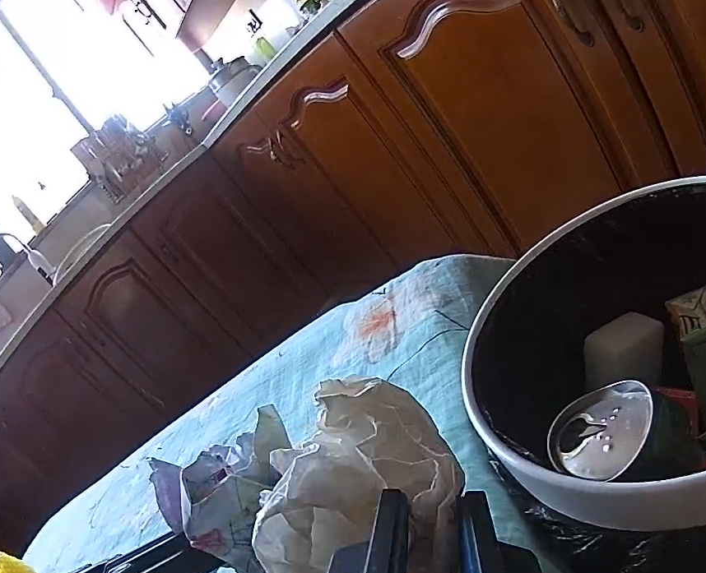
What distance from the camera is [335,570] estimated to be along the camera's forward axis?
8.9 cm

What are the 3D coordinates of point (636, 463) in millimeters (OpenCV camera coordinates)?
(97, 59, 147)

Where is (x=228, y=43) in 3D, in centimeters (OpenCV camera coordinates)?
(-55.5, -105.4, 195.9)

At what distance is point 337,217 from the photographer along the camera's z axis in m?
1.282

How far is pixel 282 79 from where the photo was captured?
99.7 cm

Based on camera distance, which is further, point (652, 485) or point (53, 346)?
point (53, 346)

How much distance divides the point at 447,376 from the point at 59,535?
57.9cm

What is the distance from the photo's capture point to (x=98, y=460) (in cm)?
136.2

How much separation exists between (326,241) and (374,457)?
4.339 feet

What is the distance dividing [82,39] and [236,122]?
4.125 feet

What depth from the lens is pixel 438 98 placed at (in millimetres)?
756

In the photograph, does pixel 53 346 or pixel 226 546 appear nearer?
pixel 226 546

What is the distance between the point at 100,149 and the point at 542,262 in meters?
1.823

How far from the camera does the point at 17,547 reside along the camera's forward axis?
1.213 metres

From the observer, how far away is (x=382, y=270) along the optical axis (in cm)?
133.2

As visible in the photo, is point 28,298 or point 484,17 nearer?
point 484,17

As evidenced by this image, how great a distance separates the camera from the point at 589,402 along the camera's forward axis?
19.0 cm

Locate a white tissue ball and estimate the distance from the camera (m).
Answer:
(350, 468), 0.117 m
